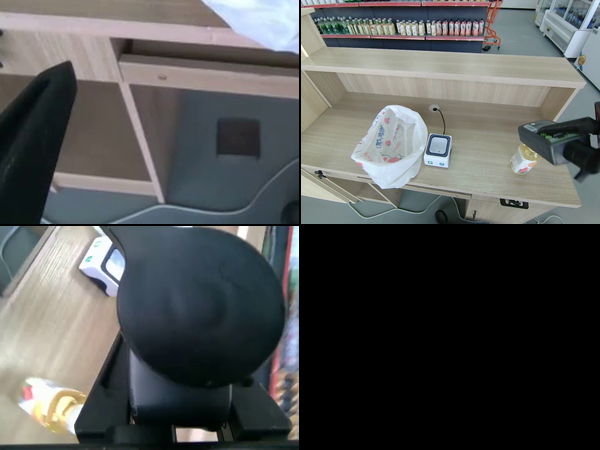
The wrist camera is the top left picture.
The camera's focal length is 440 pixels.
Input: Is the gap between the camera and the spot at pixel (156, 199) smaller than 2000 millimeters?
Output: Yes.
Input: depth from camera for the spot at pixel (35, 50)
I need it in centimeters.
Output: 57.8 centimeters.
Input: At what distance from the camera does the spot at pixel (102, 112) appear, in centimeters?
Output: 109.8 centimeters.
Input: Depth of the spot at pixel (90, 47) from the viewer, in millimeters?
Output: 553 millimeters.
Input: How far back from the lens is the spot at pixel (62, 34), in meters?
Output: 0.541 meters.
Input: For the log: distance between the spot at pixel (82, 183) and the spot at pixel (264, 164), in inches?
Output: 18.0 inches.
